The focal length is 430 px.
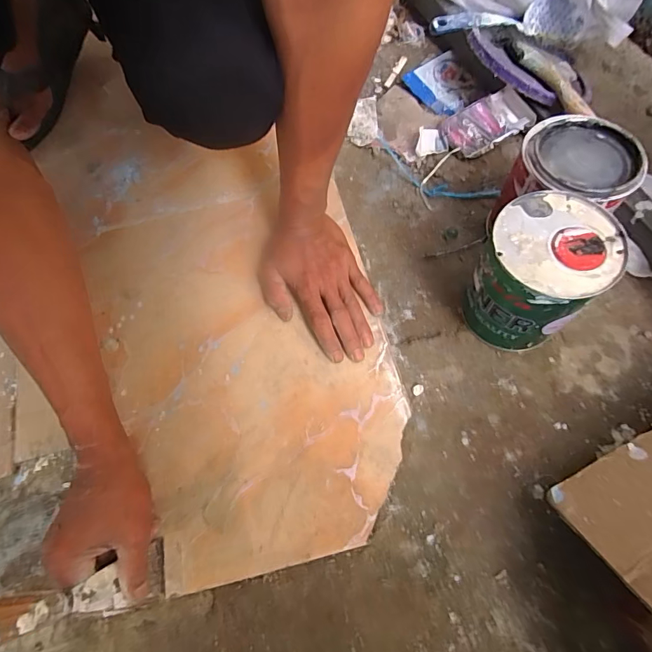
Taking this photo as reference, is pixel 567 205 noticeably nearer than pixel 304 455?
Yes

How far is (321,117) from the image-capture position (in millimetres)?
320

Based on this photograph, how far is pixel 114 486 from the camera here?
349 millimetres

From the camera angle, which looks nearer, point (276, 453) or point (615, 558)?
point (615, 558)

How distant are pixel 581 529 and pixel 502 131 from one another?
444 mm

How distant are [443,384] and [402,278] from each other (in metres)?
0.129

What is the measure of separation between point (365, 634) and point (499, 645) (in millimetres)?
112

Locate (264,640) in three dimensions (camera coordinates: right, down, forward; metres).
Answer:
(-0.054, 0.266, 0.390)

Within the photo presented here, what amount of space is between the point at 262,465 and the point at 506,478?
0.774 ft

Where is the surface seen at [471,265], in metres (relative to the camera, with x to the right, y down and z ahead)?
(0.169, -0.073, 0.505)

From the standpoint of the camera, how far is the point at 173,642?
1.284 feet

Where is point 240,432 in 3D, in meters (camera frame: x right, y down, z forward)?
(-0.087, 0.105, 0.439)

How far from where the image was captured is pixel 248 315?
1.563 feet

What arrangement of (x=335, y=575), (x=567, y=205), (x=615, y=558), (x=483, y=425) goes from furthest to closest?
(x=483, y=425)
(x=335, y=575)
(x=567, y=205)
(x=615, y=558)

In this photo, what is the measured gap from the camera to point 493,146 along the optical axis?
533mm

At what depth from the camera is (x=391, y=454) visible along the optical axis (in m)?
0.433

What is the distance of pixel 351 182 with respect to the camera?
1.795ft

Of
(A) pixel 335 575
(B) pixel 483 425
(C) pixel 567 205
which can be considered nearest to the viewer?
(C) pixel 567 205

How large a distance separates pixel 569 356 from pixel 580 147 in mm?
210

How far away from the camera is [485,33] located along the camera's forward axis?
53.8cm

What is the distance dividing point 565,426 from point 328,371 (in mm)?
242

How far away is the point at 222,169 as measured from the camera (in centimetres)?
53.4

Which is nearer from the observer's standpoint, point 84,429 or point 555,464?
point 84,429
